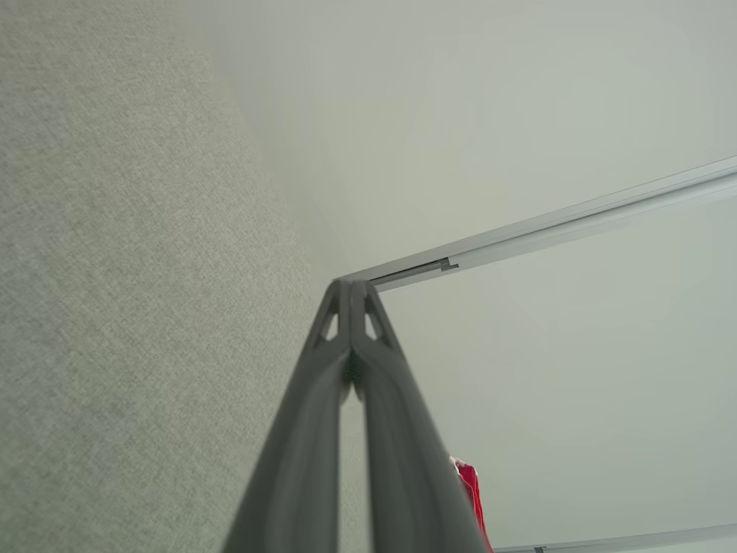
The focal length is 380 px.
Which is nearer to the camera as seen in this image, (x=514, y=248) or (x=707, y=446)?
(x=514, y=248)

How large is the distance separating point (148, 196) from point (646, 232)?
2.583 feet

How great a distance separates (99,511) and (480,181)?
666 millimetres

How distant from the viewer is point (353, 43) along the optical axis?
59.2 centimetres

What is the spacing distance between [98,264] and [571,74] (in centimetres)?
67.9

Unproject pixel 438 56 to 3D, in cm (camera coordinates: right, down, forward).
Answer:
(11.1, -35.0, 58.7)

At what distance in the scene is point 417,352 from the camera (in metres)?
0.876

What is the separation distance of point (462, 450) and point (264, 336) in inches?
35.70

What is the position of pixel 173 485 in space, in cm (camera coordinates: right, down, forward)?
(-9.2, 9.8, 17.4)

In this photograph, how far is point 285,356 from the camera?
28.5 cm

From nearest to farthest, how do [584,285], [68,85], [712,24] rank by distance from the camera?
[68,85] < [712,24] < [584,285]

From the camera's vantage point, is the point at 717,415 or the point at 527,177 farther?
the point at 717,415

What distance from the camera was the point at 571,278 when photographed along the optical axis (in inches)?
29.13

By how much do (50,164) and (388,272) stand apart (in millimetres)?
650

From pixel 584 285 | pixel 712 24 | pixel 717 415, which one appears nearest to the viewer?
pixel 712 24

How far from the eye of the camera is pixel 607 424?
0.895 meters

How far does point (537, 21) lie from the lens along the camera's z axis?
0.550 metres

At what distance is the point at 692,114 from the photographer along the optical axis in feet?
1.913

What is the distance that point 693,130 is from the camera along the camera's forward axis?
1.948ft

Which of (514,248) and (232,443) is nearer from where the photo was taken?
(232,443)

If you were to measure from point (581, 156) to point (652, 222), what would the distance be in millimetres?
187

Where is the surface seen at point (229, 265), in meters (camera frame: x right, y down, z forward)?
(-0.096, -0.008, 0.255)

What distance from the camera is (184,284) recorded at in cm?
21.3
